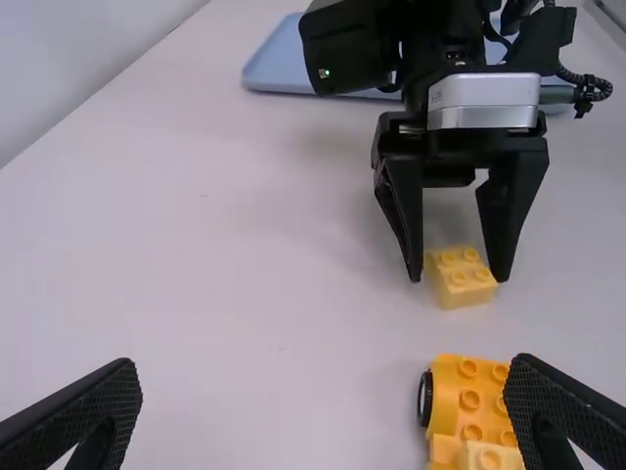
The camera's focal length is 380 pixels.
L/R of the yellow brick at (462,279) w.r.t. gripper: Right.
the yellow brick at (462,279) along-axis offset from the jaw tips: 132 mm.
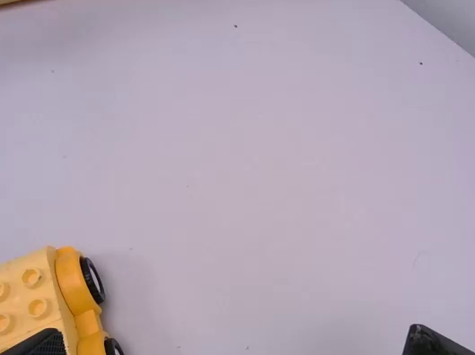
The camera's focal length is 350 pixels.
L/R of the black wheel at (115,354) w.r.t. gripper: Left.
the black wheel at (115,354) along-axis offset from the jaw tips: 49 mm.
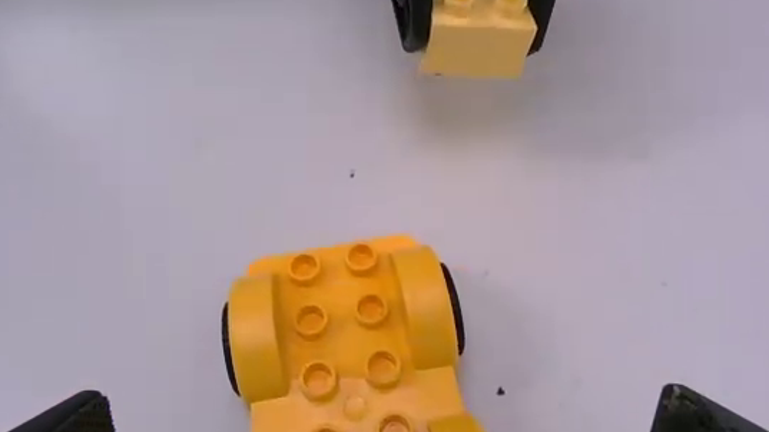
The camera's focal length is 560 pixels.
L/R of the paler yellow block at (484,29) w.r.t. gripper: Right.
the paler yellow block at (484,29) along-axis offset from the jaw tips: 99 mm.
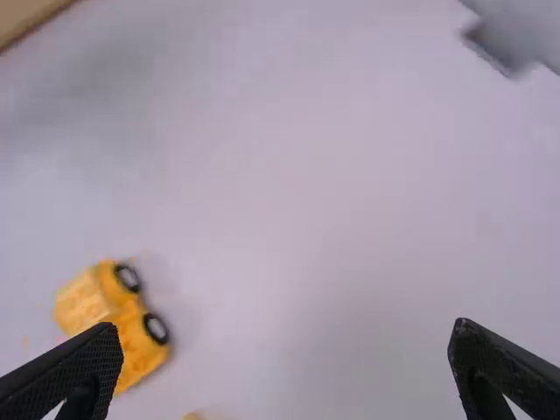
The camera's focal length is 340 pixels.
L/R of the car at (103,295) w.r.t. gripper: Left.
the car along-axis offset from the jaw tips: 127 mm.
